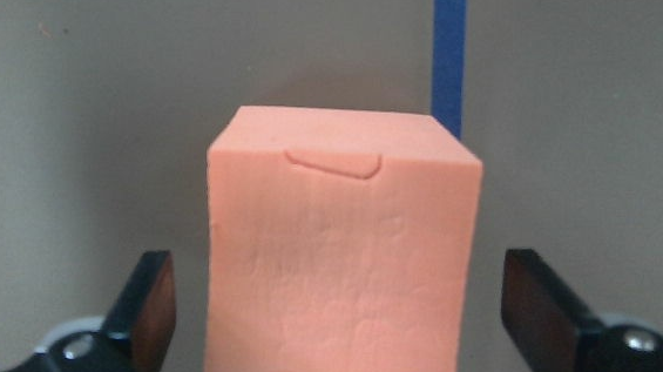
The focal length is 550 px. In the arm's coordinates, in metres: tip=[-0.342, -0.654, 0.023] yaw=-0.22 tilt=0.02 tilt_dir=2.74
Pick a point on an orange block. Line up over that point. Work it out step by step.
Orange block: pixel (343, 210)
Spot straight below the gripper: (336, 265)
Offset right in the image ≈ 0.001 m
Offset up in the image ≈ 0.029 m
Image right, in the arm's axes = (cos(yaw), sin(yaw)) = (cos(-0.22), sin(-0.22)) = (0.976, -0.218)
Image up, in the arm's axes = (-sin(yaw), cos(yaw)) = (0.218, 0.976)
Move = offset right · image right + offset up · image up = 0.001 · (0.976, -0.218) + 0.029 · (0.218, 0.976) = (0.007, 0.028) m
Target = tip + move = (-0.342, -0.654) + (0.007, 0.028) = (-0.335, -0.626) m
Length of the move = √(0.007² + 0.028²) = 0.029 m
Lined up before the move (within 0.02 m)? 0.029 ≥ 0.02, so no
